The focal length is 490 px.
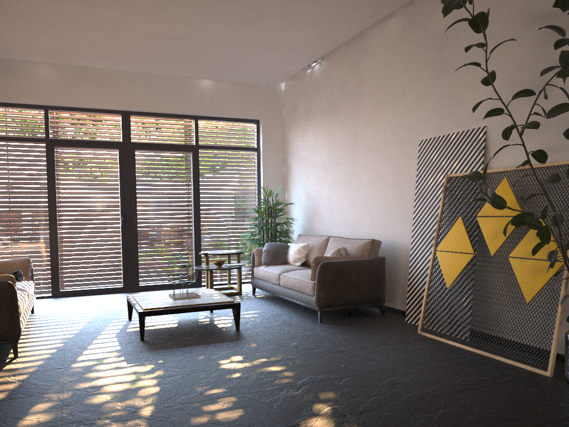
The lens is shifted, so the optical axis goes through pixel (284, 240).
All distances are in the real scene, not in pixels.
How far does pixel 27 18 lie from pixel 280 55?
311 centimetres

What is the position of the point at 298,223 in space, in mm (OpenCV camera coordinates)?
(243, -288, 8445)

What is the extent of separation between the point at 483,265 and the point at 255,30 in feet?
12.4

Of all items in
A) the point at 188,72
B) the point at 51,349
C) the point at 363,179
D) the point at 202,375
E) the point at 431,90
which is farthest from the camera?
the point at 188,72

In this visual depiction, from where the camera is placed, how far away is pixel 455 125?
16.3ft

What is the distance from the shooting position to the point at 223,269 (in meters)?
7.26

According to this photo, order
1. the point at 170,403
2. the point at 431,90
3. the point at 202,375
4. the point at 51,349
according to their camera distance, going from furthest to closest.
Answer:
1. the point at 431,90
2. the point at 51,349
3. the point at 202,375
4. the point at 170,403

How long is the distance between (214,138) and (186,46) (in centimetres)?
225

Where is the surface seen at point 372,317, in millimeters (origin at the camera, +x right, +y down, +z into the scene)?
(1035, 899, 5781)

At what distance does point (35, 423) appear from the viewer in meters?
2.92

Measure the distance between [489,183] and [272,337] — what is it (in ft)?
8.26

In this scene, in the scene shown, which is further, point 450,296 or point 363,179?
point 363,179

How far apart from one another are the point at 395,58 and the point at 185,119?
3.87 m

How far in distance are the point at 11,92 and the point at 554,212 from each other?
23.5 ft

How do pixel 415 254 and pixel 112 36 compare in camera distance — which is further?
pixel 112 36

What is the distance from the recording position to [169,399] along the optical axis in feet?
10.7

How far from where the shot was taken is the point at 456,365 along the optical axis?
3.91m

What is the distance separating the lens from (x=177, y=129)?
27.1 ft

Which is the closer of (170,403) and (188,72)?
(170,403)

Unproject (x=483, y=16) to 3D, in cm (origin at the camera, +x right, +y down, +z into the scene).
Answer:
(139, -157, 345)

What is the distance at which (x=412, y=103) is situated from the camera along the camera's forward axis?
5583 mm

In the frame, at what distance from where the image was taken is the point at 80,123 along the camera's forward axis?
7.65 meters

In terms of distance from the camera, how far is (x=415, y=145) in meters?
5.56
